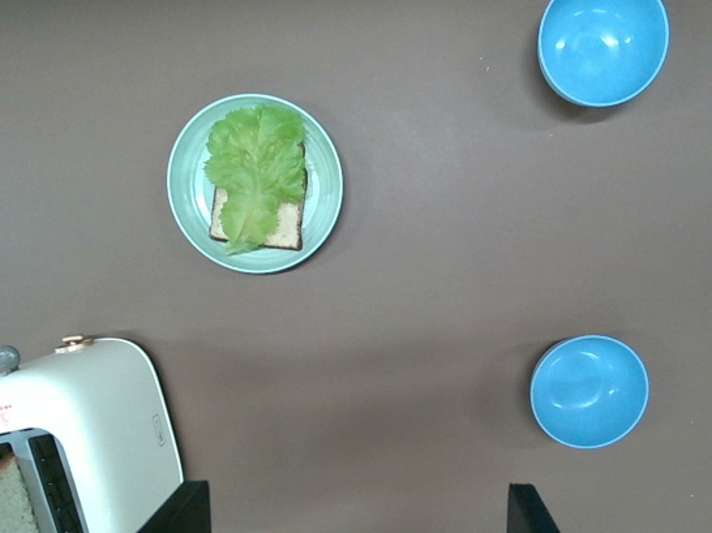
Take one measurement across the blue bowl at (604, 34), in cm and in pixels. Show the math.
True size ≈ 13.1 cm
Edge pixels: (537, 46), (667, 46)
Size in pixels = 667 - 537 = 130 px
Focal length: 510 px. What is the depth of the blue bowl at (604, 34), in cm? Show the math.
Depth = focal length × true size / size in pixels = 510 × 13.1 / 130 = 51.4 cm
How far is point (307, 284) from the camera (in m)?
0.60
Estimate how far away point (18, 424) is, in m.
0.46
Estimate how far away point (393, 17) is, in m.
0.56
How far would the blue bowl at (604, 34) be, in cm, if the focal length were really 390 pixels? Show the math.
Depth = focal length × true size / size in pixels = 390 × 13.1 / 130 = 39.3 cm
